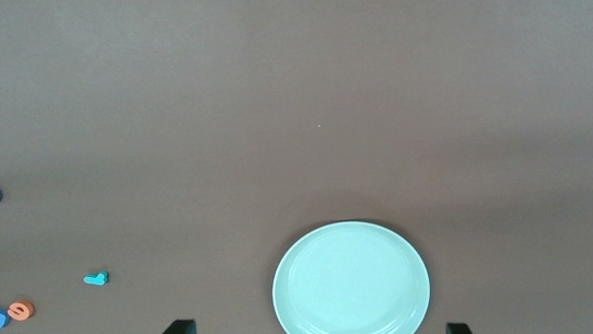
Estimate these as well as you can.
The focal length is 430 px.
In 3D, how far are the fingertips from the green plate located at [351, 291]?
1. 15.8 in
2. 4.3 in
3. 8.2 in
1
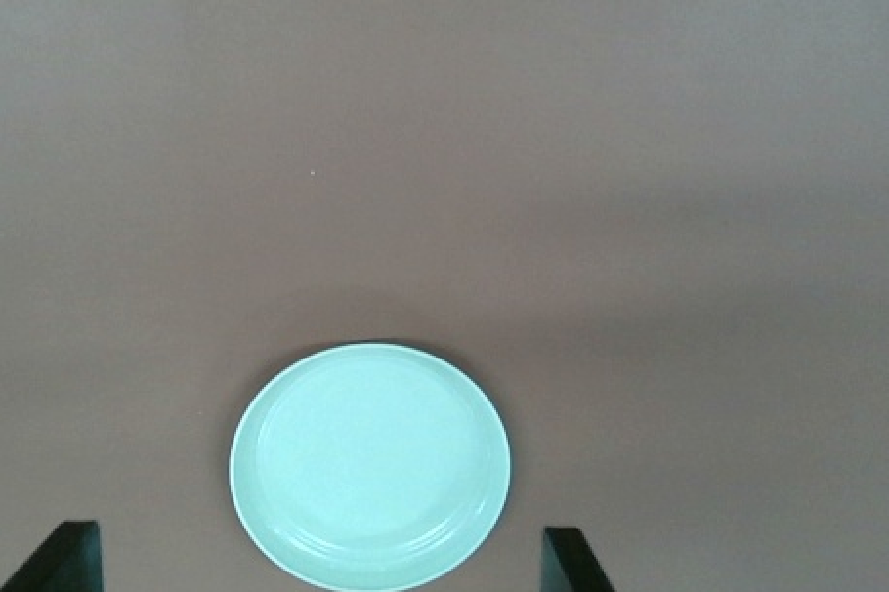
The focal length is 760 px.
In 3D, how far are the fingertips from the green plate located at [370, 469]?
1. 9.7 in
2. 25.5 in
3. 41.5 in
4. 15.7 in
4
